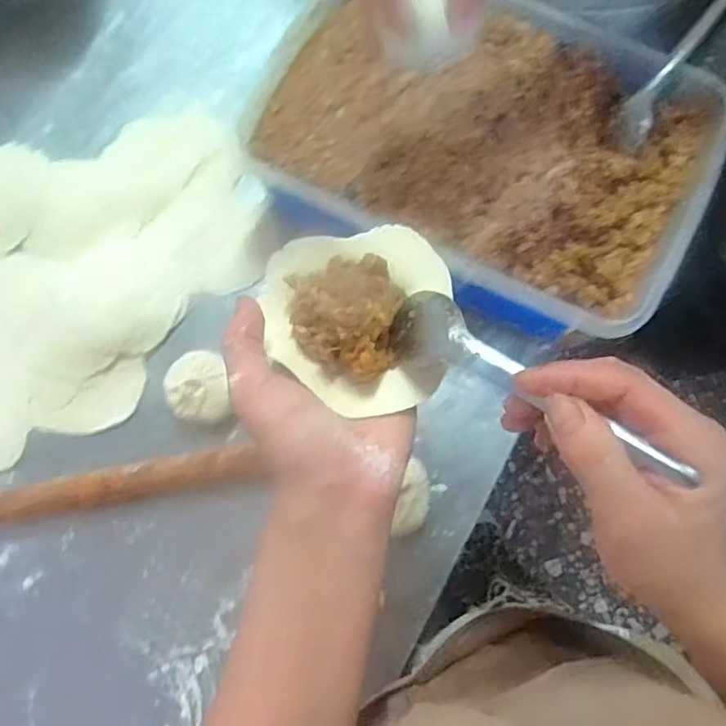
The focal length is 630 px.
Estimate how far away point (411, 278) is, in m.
0.301
